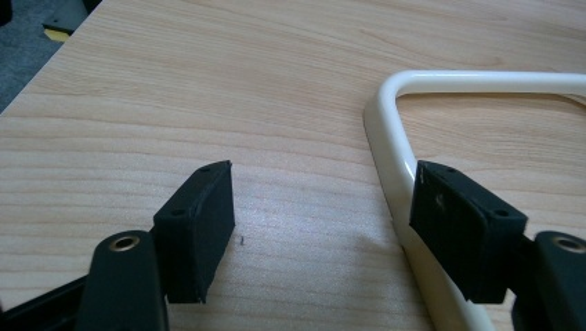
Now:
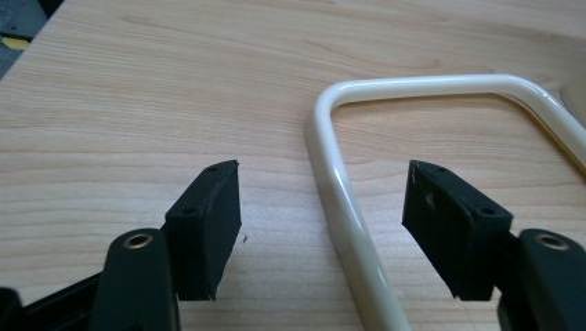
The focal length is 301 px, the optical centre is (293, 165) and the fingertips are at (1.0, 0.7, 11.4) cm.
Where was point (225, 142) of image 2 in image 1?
[282, 125]
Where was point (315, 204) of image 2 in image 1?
[377, 196]
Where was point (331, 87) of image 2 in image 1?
[394, 75]
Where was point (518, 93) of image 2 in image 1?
out of view
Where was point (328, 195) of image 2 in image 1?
[394, 187]
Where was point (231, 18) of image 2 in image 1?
[285, 4]
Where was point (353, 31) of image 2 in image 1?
[408, 24]
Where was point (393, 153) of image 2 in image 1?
[457, 150]
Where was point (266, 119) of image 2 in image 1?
[322, 105]
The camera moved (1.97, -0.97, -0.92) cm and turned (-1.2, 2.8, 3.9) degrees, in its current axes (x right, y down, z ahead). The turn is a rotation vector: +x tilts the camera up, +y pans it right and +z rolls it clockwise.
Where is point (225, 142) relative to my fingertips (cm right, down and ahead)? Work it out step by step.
Same point in image 1: (282, 125)
Lens distortion: small
Without the rotation = (282, 125) rotated by (1.2, -2.8, -3.9) degrees = (264, 120)
Shift in x = 264 - 225 = 39 px
Pixels from centre = 264 - 293 = -29 px
Depth = (focal length * move right - pixels from centre * move ahead) / shift = (301 * 1.97 - (-29) * (-0.92)) / 39 = (592.97 - 26.68) / 39 = 566.29 / 39 = 14.5 cm
Right of the camera = (x - centre x) * depth / focal length = (225 - 293) * 14.5 / 301 = -3.3 cm
Down from the camera = (y - centre y) * depth / focal length = (142 - 165) * 14.5 / 301 = -1.1 cm
Offset = (right, down, depth) - fingertips = (-3.3, -1.1, 14.5) - (1.0, 0.7, 11.4) = (-4.3, -1.8, 3.1) cm
Would closing now pinch that exact spot? no
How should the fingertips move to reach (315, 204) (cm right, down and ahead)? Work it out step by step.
Same point in image 1: (377, 196)
Lens distortion: small
Without the rotation = (377, 196) rotated by (1.2, -2.8, -3.9) degrees = (363, 184)
Shift in x = 363 - 315 = 48 px
Pixels from centre = 363 - 293 = 70 px
Depth = (focal length * move right - pixels from centre * move ahead) / shift = (301 * 1.97 - 70 * (-0.92)) / 48 = (592.97 - (-64.4)) / 48 = 657.37 / 48 = 13.7 cm
Right of the camera = (x - centre x) * depth / focal length = (315 - 293) * 13.7 / 301 = 1.0 cm
Down from the camera = (y - centre y) * depth / focal length = (204 - 165) * 13.7 / 301 = 1.8 cm
Offset = (right, down, depth) - fingertips = (1.0, 1.8, 13.7) - (1.0, 0.7, 11.4) = (0.0, 1.1, 2.3) cm
Would closing now pinch that exact spot? no
